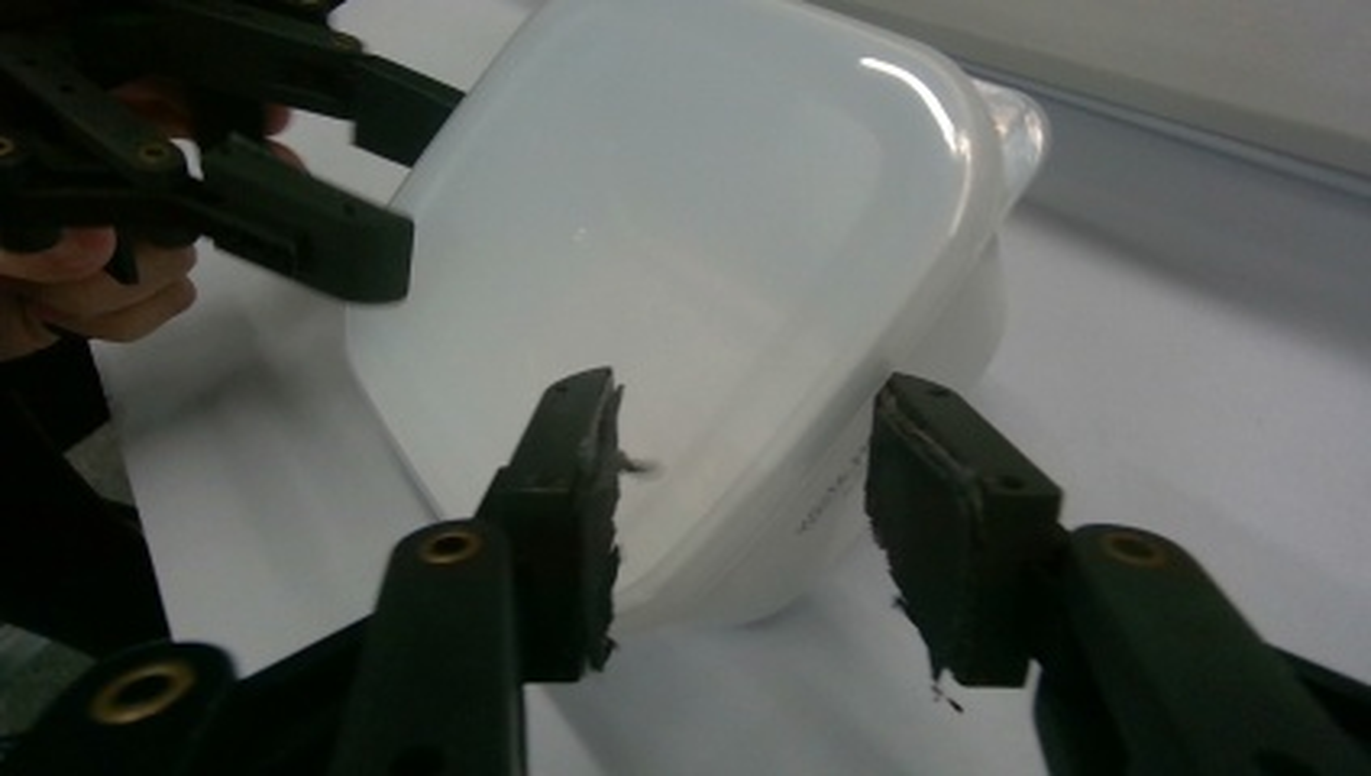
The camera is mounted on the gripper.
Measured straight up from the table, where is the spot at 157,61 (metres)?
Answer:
Roughly 0.10 m.
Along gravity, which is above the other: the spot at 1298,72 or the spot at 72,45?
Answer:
The spot at 72,45.
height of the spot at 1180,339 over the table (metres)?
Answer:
Roughly 0.00 m.
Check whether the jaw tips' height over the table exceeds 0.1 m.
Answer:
No.
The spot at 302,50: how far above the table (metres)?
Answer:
Roughly 0.09 m.
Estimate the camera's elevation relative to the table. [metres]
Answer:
Roughly 0.16 m.
